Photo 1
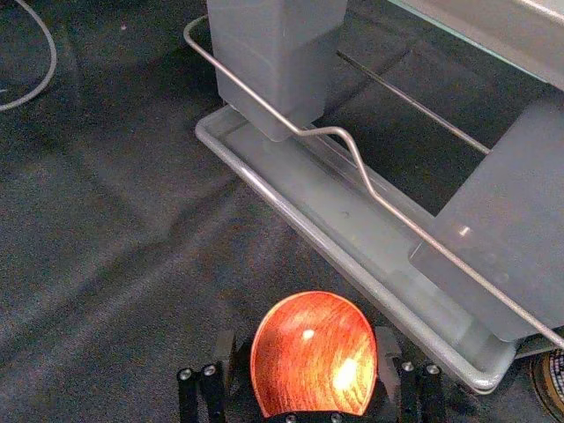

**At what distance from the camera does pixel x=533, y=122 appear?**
Around 9.2 cm.

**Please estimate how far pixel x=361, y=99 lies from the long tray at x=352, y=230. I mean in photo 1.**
Around 13.6 cm.

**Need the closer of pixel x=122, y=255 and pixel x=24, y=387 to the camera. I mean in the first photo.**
Pixel x=24, y=387.

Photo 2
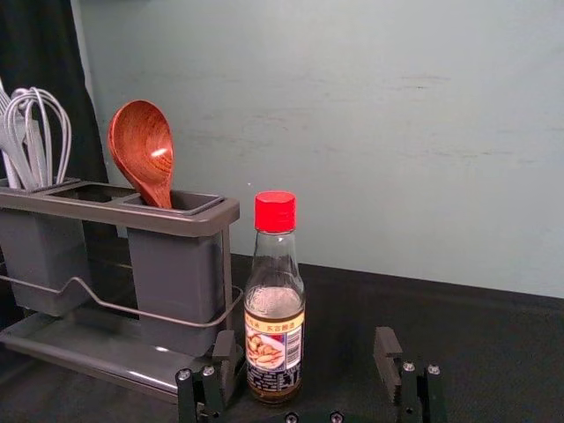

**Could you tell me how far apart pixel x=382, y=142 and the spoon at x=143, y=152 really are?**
Around 56.7 cm.

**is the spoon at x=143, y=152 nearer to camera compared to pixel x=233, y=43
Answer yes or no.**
Yes.

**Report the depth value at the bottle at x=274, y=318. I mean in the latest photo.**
Around 24.6 cm.

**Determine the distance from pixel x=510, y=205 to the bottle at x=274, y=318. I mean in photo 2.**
Around 65.7 cm.

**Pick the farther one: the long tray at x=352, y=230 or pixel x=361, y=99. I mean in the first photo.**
Pixel x=361, y=99.

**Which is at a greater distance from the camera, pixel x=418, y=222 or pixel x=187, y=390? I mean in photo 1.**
Pixel x=418, y=222.

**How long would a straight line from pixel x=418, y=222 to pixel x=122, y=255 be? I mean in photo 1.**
Around 18.4 cm.

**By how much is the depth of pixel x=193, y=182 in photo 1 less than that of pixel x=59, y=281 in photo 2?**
7.3 cm.

